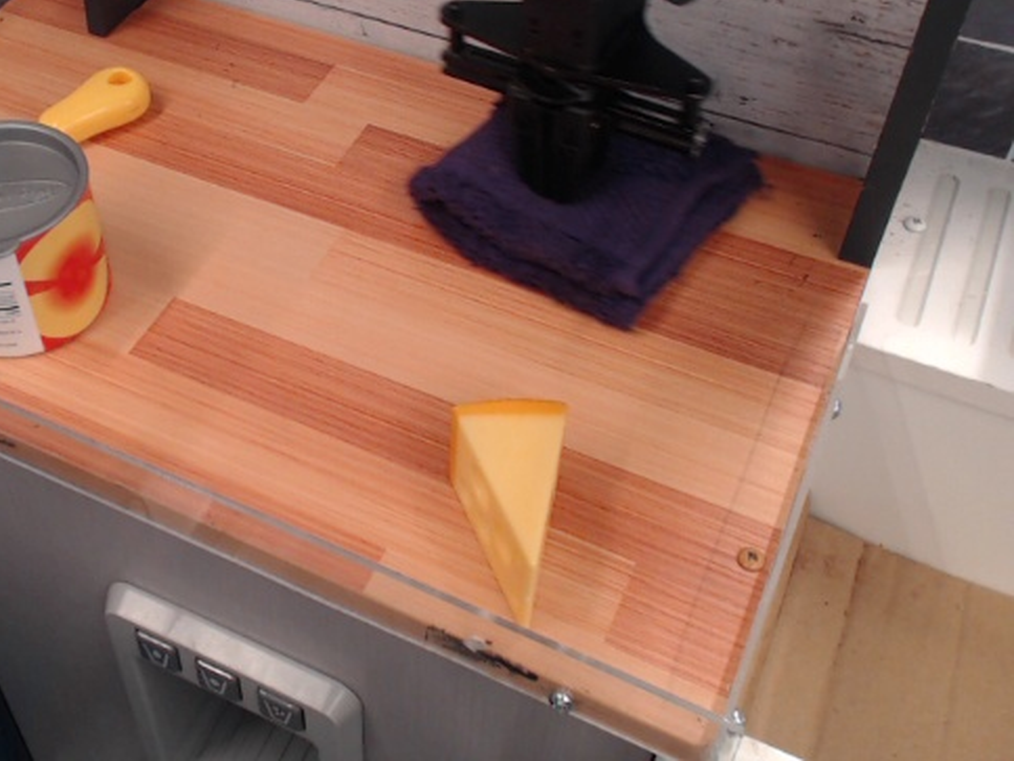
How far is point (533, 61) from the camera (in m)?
0.448
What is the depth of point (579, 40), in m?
0.431
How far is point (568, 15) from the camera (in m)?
0.426
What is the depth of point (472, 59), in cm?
48.0
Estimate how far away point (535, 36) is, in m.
0.441
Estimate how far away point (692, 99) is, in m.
0.426
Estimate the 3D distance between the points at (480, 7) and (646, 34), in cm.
6.2
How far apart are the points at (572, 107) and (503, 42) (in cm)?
3.5
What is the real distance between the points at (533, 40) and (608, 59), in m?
0.027
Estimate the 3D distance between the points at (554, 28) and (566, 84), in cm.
3.5
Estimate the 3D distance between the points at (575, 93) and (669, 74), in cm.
3.8
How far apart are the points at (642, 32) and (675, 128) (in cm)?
3.8
